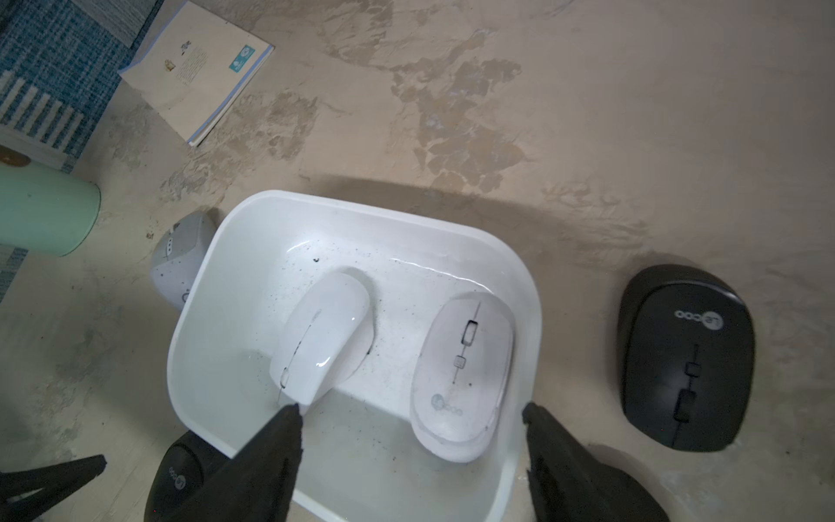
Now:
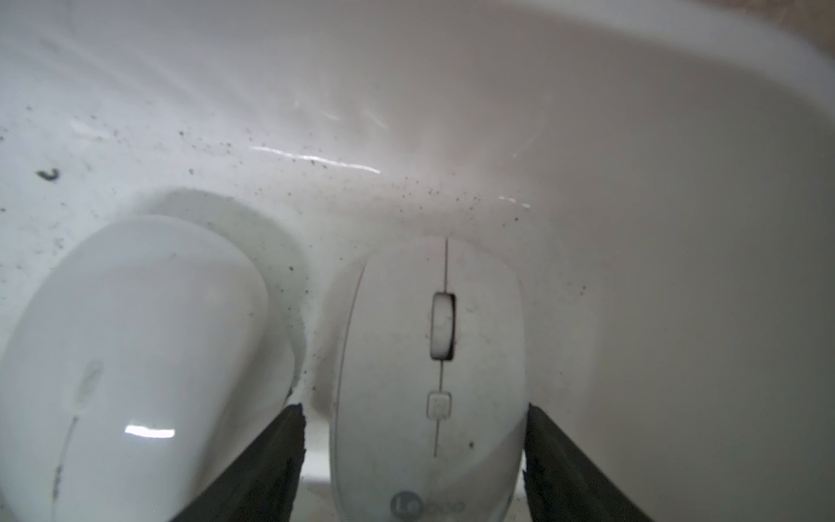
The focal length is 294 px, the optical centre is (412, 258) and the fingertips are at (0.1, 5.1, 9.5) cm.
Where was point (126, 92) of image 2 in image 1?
[344, 236]
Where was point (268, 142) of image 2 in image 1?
[382, 253]
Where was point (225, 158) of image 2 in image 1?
[368, 258]
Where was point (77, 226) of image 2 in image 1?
[317, 276]
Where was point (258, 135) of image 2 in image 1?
[380, 251]
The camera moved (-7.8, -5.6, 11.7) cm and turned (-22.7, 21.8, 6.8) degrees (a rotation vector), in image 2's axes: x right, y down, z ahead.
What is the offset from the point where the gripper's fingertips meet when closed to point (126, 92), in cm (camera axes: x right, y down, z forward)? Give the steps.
In image 1: (344, 236)
Lens distortion: small, but non-square pixels can throw off triangulation
Depth ~ 8.7 cm
Right of the camera ~ -8.6 cm
Down from the camera ~ -4.6 cm
Offset = (right, down, depth) - fingertips = (-8.6, -4.6, 8.7) - (0.1, 5.1, 9.5) = (-8.7, -9.7, -0.8) cm
Would closing now pinch that exact spot? no
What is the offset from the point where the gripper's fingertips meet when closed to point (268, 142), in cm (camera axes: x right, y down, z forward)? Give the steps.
In image 1: (382, 253)
Lens distortion: small
With the camera's turn undone = (382, 253) rotated by (22.7, -21.8, -6.8) degrees = (239, 131)
Disparity in x = 239 - 268 = -29 px
Pixels from centre = 239 - 412 = -173 px
Depth = (focal length * move right - pixels from centre * move ahead) / disparity = (294 * (-7.8) - (-173) * 11.7) / (-29) = (-2293.2 - (-2024.1)) / (-29) = -269.1 / (-29) = 9.3 cm
Right of the camera ~ -4.6 cm
Down from the camera ~ -3.4 cm
Offset = (right, down, depth) - fingertips = (-4.6, -3.4, 9.3) - (0.1, 5.1, 9.5) = (-4.7, -8.5, -0.2) cm
Would closing now pinch that exact spot? no
